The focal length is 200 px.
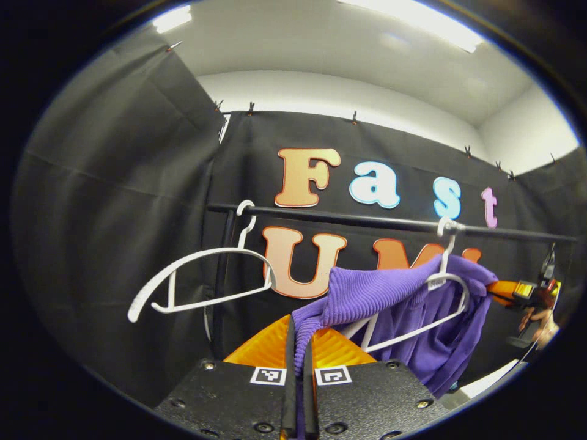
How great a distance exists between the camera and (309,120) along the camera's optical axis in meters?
0.89

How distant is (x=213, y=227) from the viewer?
30.00 inches

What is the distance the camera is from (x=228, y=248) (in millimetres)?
281

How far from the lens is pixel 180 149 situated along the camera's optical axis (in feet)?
2.12

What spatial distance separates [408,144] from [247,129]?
852 mm

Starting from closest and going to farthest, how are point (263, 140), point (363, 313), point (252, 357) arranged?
point (252, 357) < point (363, 313) < point (263, 140)

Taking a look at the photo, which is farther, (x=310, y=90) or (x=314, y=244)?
(x=310, y=90)

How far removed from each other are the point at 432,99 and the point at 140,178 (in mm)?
1880

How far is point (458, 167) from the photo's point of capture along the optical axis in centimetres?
76.9

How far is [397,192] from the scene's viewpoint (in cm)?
76.0

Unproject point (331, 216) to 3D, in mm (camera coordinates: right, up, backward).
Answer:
(56, 7, -281)

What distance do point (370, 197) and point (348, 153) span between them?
0.849 ft

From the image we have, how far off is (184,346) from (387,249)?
0.94 meters

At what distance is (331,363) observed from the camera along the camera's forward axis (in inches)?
2.81

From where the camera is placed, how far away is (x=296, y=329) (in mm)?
114

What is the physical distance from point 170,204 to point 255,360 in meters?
0.69

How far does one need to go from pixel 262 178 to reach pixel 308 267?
0.45m

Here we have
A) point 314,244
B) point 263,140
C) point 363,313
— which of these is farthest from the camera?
point 263,140

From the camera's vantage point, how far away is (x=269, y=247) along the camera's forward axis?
2.354 feet

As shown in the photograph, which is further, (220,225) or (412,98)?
(412,98)

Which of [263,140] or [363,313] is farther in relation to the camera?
[263,140]

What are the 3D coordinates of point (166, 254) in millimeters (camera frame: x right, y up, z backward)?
(-442, -133, -564)

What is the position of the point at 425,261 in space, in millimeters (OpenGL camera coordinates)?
(548, -195, -665)
